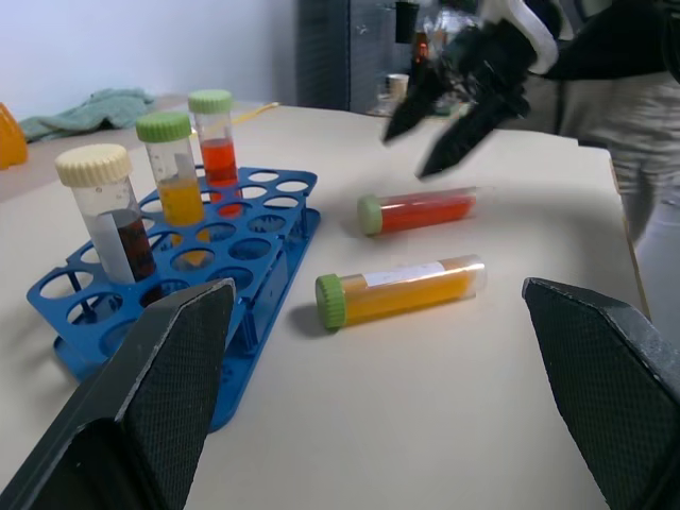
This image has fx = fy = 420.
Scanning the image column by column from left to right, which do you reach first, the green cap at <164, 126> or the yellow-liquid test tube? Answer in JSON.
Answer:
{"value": "the green cap"}
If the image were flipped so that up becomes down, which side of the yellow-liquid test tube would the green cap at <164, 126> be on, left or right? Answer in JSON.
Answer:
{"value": "left"}
